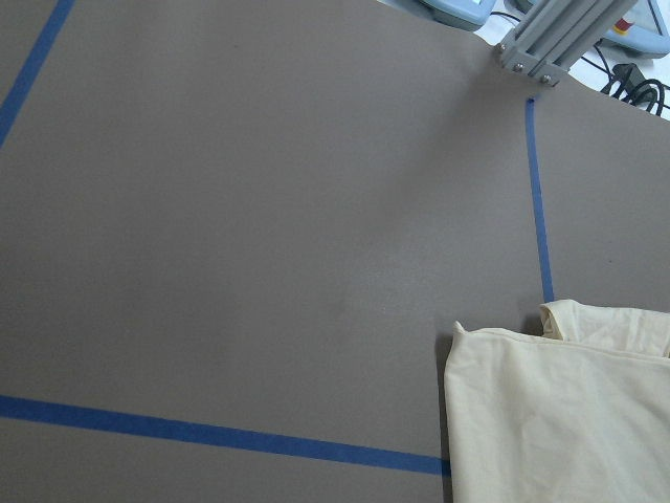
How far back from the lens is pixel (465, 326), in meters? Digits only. 0.351
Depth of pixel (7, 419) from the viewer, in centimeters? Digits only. 23.7
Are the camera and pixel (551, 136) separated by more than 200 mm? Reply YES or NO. YES
